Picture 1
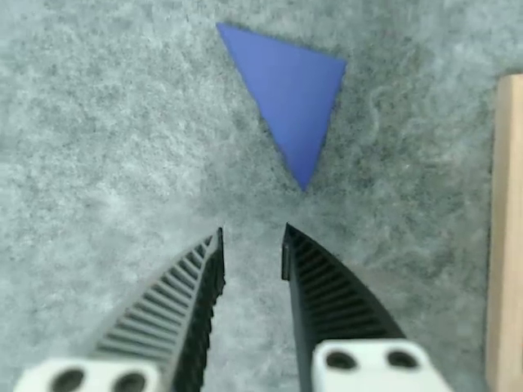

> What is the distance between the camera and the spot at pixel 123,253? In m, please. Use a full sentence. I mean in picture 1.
The distance from the camera to the spot at pixel 123,253 is 0.140 m.
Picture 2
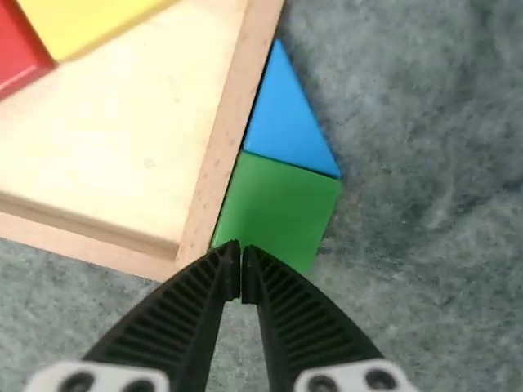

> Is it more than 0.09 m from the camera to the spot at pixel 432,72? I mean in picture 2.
yes
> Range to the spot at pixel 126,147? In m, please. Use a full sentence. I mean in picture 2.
The distance between the lens and the spot at pixel 126,147 is 0.125 m.
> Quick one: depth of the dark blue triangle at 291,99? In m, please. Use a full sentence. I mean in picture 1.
Judging by eye, the dark blue triangle at 291,99 is 0.125 m from the camera.
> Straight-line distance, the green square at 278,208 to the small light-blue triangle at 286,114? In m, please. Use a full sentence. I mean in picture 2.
A straight line from the green square at 278,208 to the small light-blue triangle at 286,114 would be 0.031 m long.
